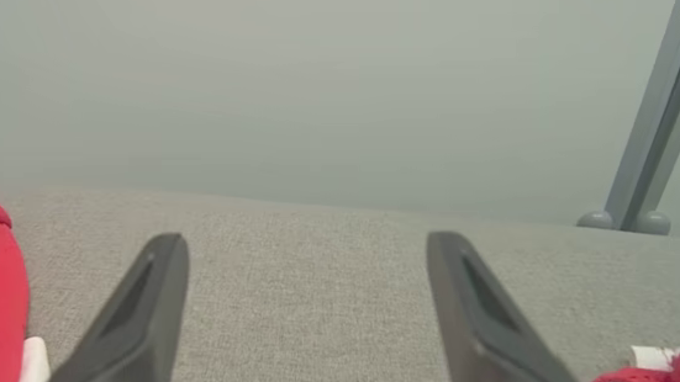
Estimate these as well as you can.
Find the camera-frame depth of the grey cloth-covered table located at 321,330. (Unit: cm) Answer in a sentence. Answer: As far as I can tell, the grey cloth-covered table located at 321,330 is 28.3 centimetres from the camera.
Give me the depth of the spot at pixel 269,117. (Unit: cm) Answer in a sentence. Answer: As far as I can tell, the spot at pixel 269,117 is 68.1 centimetres from the camera.
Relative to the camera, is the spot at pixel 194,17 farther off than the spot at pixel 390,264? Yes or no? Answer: yes
